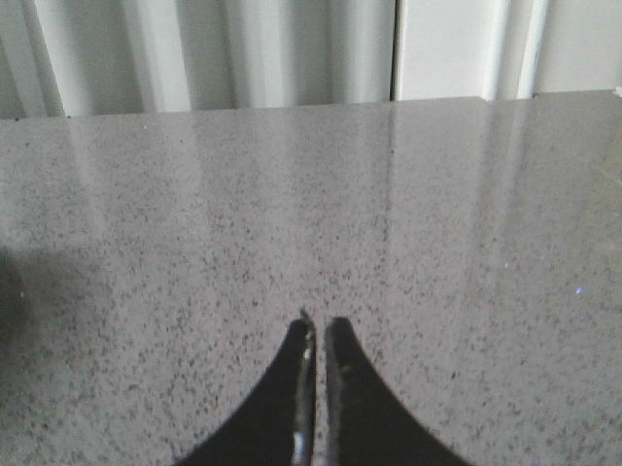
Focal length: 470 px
Prompt: distance camera the point at (168, 295)
(Unit: metres) No need to be exact. Tell me briefly.
Response: 0.27 m.

Prompt: Along the viewing direction, how far away is the point at (264, 419), in metres? No need to be exact. Answer in a sentence.
Response: The depth is 0.07 m.

Prompt: Given 0.56 m, is the point at (244, 342) nearer the camera than that? (yes/no)
Response: yes

